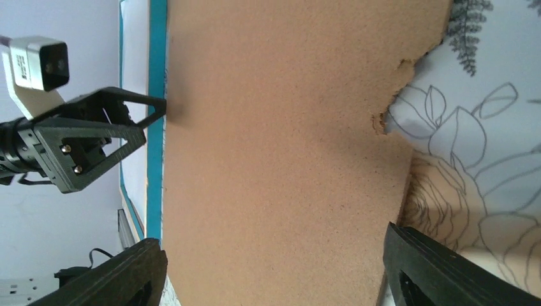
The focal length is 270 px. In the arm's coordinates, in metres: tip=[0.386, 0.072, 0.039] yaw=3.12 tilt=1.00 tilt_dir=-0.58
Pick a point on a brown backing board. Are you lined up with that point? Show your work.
Brown backing board: at (289, 68)
Where the gripper would land if it went straight down: (343, 236)
Gap right in the image ~ -0.030 m
Gap up in the image ~ 0.079 m
Image right, in the arm's axes = (cos(yaw), sin(yaw)) = (cos(3.12), sin(3.12)) = (-1.000, 0.022)
Image up, in the arm's axes = (-sin(yaw), cos(yaw)) = (-0.022, -1.000)
Move = gap right * image right + gap up * image up = -0.030 * (-1.000, 0.022) + 0.079 * (-0.022, -1.000) = (0.028, -0.080) m
New position = tip + move = (0.386, 0.072) + (0.028, -0.080) = (0.414, -0.008) m
Length of the move = sqrt(0.028**2 + (-0.080)**2) = 0.085 m
Lined up (within 0.02 m)? 0.085 >= 0.02, so no
